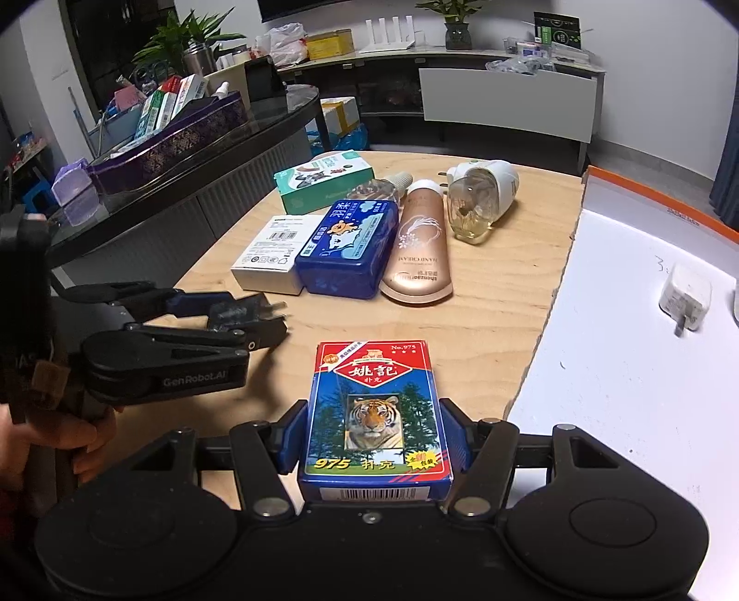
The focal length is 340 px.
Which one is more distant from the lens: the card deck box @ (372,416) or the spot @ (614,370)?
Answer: the spot @ (614,370)
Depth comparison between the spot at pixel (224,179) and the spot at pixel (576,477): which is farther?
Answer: the spot at pixel (224,179)
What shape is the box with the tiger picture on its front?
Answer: Rectangular
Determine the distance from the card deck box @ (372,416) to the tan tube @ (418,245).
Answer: ~15.4 cm
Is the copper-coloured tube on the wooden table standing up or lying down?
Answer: Lying down
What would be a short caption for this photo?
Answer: Gripper holding a tiger playing card box
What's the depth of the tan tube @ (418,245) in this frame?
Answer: ~24.6 cm
